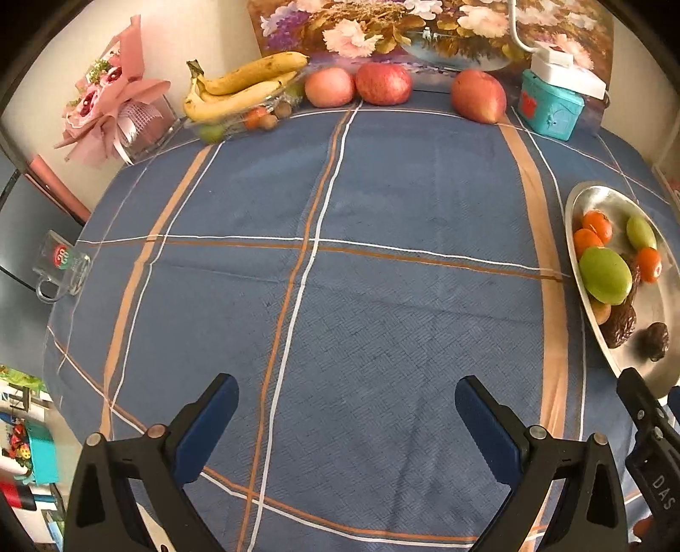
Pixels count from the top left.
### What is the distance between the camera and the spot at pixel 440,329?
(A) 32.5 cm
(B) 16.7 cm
B

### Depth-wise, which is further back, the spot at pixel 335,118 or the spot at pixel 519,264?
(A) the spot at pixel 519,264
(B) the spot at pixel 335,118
B

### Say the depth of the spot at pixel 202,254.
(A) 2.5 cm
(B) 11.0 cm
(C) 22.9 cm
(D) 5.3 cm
C

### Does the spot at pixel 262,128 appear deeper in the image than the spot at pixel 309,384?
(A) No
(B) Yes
B

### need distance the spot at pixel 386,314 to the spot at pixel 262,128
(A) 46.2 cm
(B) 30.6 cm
B

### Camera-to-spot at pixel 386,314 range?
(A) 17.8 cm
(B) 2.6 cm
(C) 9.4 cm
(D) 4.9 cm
A

